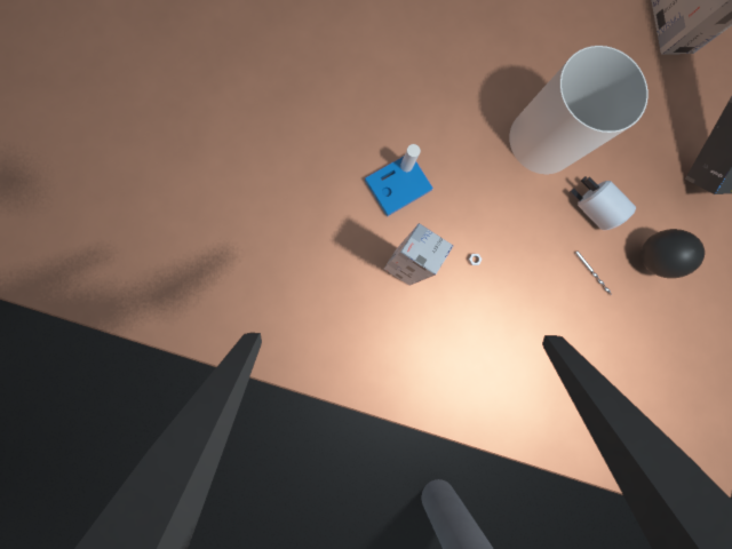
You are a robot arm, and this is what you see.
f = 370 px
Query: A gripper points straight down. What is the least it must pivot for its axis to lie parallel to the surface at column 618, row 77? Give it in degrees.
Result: 0
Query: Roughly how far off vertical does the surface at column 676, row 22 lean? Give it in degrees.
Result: 0
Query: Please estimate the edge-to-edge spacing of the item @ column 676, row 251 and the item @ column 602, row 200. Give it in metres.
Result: 0.04
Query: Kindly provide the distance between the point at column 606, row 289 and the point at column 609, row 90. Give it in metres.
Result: 0.22
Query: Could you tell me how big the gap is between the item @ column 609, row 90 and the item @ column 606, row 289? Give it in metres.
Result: 0.10
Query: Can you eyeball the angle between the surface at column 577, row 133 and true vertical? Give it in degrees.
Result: 0
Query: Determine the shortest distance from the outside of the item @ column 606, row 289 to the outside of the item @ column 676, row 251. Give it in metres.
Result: 0.05
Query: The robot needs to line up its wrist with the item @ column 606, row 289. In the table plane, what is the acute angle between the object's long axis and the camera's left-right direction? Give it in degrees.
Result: 52
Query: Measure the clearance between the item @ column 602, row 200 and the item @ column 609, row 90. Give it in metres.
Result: 0.02
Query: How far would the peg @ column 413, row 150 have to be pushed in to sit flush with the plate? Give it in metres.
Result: 0.04
